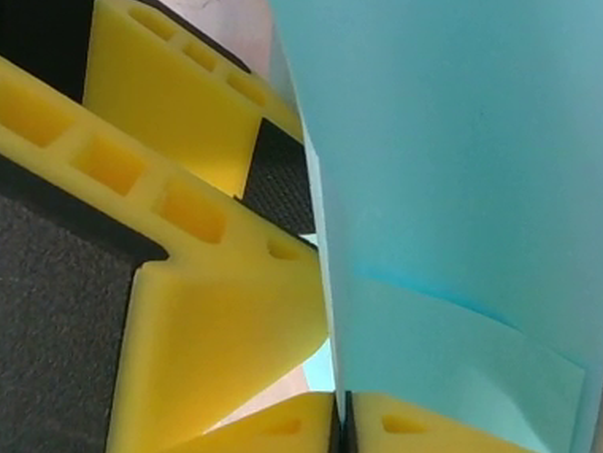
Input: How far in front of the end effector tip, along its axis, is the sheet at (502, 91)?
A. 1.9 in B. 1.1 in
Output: B
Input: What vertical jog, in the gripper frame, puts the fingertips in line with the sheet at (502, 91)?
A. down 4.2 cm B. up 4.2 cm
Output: B
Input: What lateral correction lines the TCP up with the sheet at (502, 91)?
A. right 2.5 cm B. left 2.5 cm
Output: A
